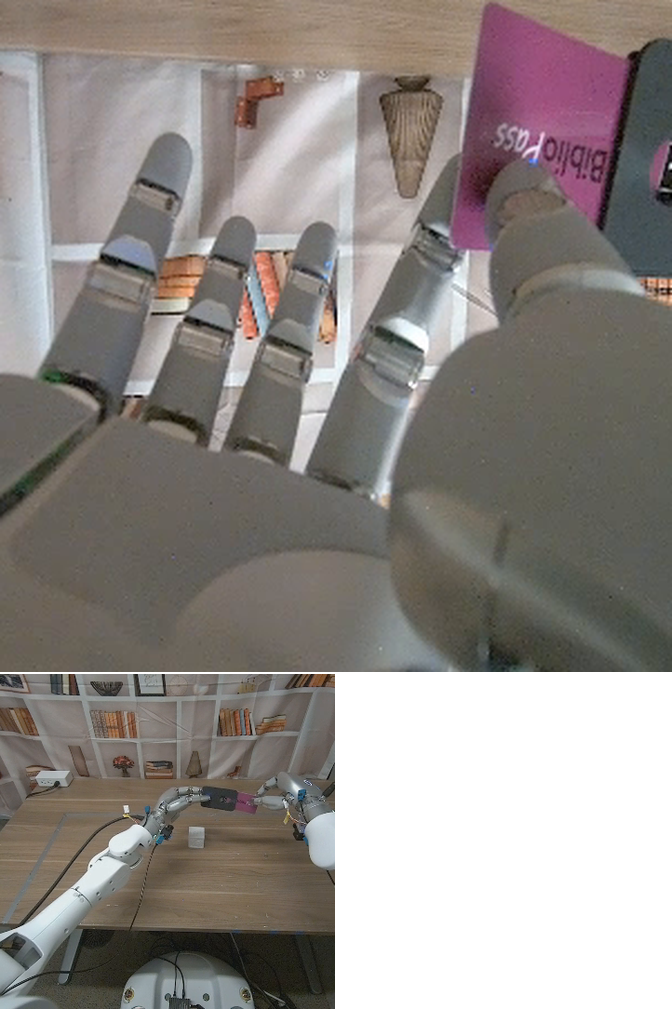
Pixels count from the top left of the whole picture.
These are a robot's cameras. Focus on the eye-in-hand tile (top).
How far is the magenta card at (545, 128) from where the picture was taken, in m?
Somewhere near 0.151 m.
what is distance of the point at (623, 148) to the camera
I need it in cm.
Estimated at 16.3 cm.
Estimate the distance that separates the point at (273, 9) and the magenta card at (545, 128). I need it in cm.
41.2 cm
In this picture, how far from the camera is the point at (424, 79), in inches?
Approximately 24.4 in.
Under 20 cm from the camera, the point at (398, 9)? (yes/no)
No
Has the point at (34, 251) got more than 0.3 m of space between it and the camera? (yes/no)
Yes
